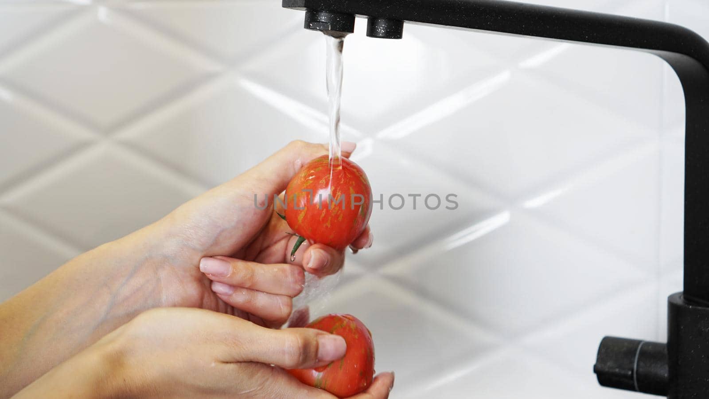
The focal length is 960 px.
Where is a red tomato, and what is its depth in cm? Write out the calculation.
Location: (329, 202)
Edges: (294, 250), (350, 160)
Apparent span = sqrt((350 - 294)^2 + (250 - 160)^2) = 106 px
Actual span: about 5.6 cm
Depth = focal length * actual span / apparent span = 960 * 5.6 / 106 = 50.7 cm
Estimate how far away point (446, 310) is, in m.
0.624
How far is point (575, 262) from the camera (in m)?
0.605
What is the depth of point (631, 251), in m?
0.597
